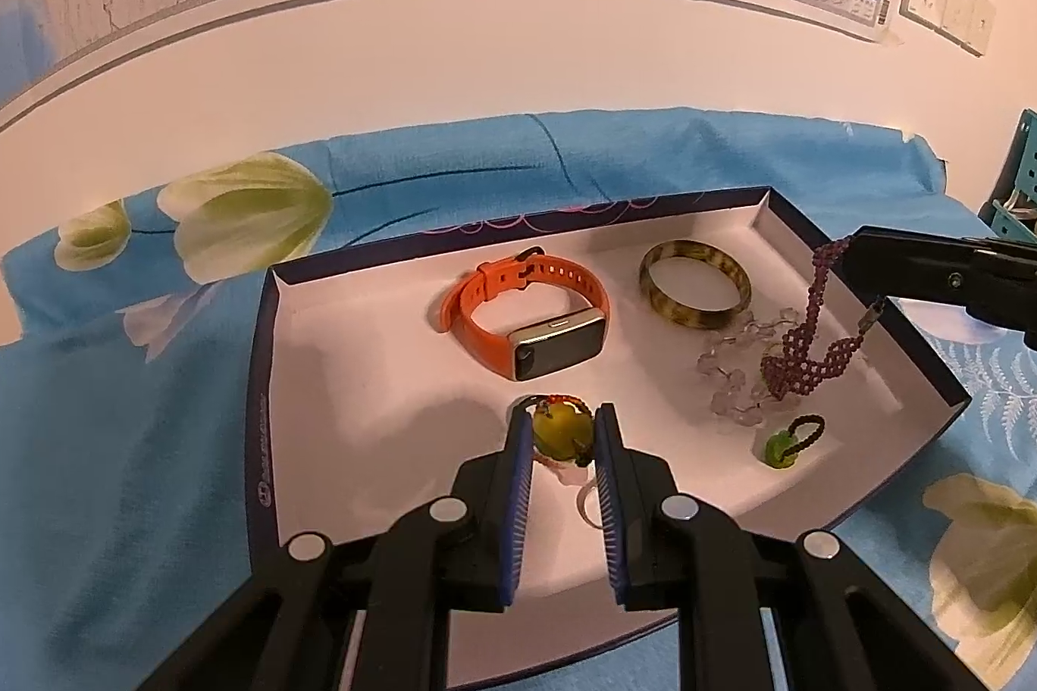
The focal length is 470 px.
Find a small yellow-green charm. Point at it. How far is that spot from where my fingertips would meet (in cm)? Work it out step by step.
Where the fingertips would meet: at (558, 423), depth ≈ 13.1 cm
Small yellow-green charm: at (562, 429), depth ≈ 12.1 cm
Forward = object depth - fingertip depth = 12.1 - 13.1 = -1.0 cm
Right of the fingertips ≈ 0.1 cm
Down from the fingertips ≈ 0.0 cm
Distance = sqrt(forward^2 + right^2 + down^2) = sqrt((-1.0)^2 + 0.1^2 + 0.0^2) = 1.0 cm
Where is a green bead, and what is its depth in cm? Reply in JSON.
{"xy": [776, 457], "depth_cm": 16.6}
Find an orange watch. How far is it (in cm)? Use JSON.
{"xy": [545, 348], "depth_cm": 18.5}
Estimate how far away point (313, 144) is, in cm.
25.0
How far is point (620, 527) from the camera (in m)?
0.08
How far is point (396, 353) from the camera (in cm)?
19.6
